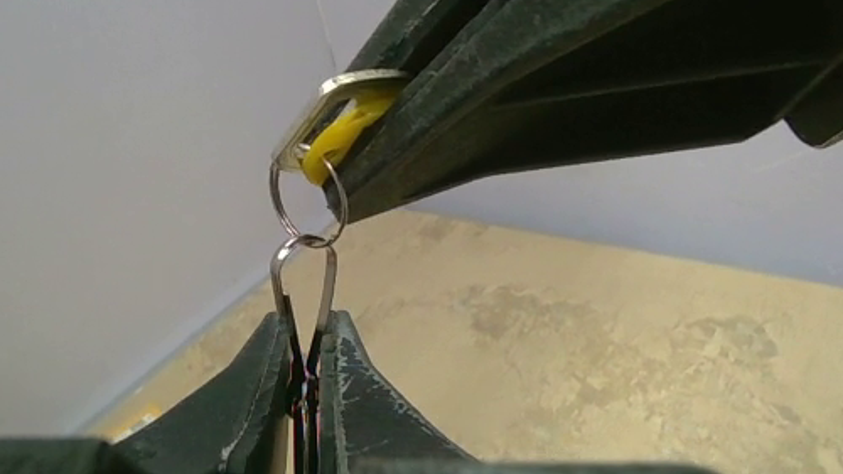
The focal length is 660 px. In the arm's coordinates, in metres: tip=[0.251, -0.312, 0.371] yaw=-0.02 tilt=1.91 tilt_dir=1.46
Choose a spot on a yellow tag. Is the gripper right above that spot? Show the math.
Yellow tag: pixel (334, 142)
Going straight down, the gripper lands: below the image
Offset right in the image ≈ 0.019 m
Offset up in the image ≈ -0.020 m (measured in the arm's xy plane; from this camera angle, the point appears above the landing spot)
Image right, in the arm's axes = (cos(yaw), sin(yaw)) = (cos(-0.02), sin(-0.02)) = (1.000, -0.020)
Image up, in the arm's axes = (-sin(yaw), cos(yaw)) = (0.020, 1.000)
Move = offset right × image right + offset up × image up = 0.019 × (1.000, -0.020) + (-0.020) × (0.020, 1.000) = (0.019, -0.020) m
Target = tip + move = (0.251, -0.312) + (0.019, -0.020) = (0.270, -0.332) m
Length of the move = √(0.019² + (-0.020)²) = 0.028 m
Lined up (within 0.02 m)? 0.028 ≥ 0.02, so no
